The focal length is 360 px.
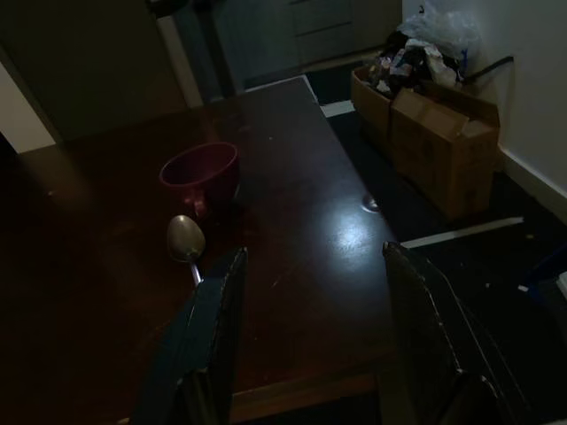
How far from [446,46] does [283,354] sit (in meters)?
1.486

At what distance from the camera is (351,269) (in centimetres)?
31.9

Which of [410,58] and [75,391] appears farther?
[410,58]

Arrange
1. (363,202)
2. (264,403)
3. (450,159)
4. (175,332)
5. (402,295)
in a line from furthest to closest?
1. (450,159)
2. (363,202)
3. (264,403)
4. (402,295)
5. (175,332)

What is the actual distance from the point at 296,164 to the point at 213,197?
149 mm

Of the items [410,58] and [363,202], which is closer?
[363,202]

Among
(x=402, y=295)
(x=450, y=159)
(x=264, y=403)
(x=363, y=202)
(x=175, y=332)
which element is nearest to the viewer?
(x=175, y=332)

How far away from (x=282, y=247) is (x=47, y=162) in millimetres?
718

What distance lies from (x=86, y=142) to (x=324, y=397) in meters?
0.828

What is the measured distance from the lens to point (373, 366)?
246mm

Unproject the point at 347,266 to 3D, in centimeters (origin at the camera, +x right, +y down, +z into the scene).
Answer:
(5.6, 4.8, 32.4)

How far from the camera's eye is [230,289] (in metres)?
0.088

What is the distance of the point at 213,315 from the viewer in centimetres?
7.6

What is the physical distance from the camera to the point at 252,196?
45.3 cm

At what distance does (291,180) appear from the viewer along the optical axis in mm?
464

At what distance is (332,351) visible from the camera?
0.850ft

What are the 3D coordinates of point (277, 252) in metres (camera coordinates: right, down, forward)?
(-0.008, 0.040, 0.359)

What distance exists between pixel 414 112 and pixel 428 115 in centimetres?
7.7

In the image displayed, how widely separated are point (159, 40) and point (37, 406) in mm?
1097

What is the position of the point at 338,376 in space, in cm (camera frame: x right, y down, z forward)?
(3.7, 11.3, 24.7)

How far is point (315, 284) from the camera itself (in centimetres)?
31.5

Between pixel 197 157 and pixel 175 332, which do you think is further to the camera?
pixel 197 157

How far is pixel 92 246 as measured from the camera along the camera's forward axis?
1.462 feet
